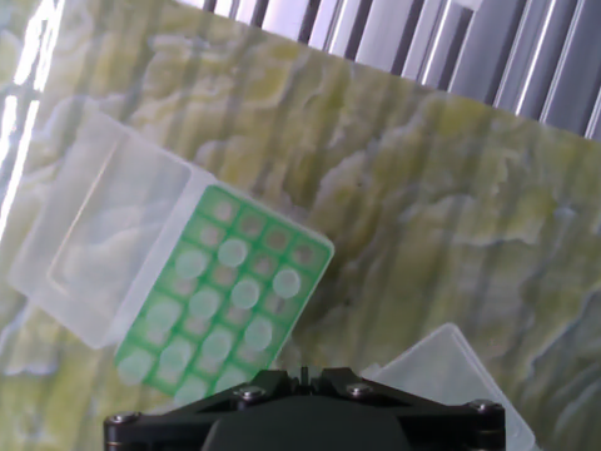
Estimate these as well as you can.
the grid at (x=246, y=264) z distance from camera (meters) = 0.328
breadth of the grid at (x=246, y=264) (meters) = 0.082
est. length of the grid at (x=246, y=264) (meters) = 0.121
